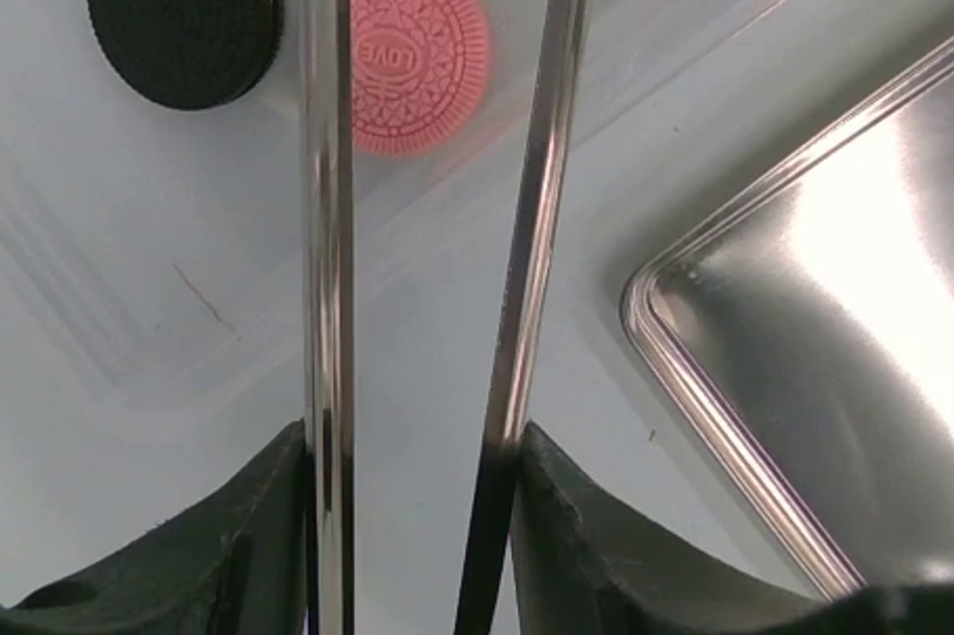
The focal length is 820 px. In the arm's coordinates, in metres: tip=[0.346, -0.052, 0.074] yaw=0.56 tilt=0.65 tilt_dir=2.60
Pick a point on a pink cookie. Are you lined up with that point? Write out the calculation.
Pink cookie: at (422, 28)
Going straight down, the gripper lands at: (494, 343)
Offset right in the image ~ -0.015 m
Offset up in the image ~ 0.073 m
Image right, in the arm's axes = (cos(yaw), sin(yaw)) = (cos(0.56), sin(0.56)) = (0.847, 0.531)
Image up, in the arm's axes = (-sin(yaw), cos(yaw)) = (-0.531, 0.847)
Move = offset right * image right + offset up * image up = -0.015 * (0.847, 0.531) + 0.073 * (-0.531, 0.847) = (-0.051, 0.054) m
New position = tip + move = (0.346, -0.052) + (-0.051, 0.054) = (0.295, 0.002) m
Length of the move = sqrt((-0.051)**2 + 0.054**2) = 0.074 m
Lined up (within 0.02 m)? 0.074 >= 0.02, so no
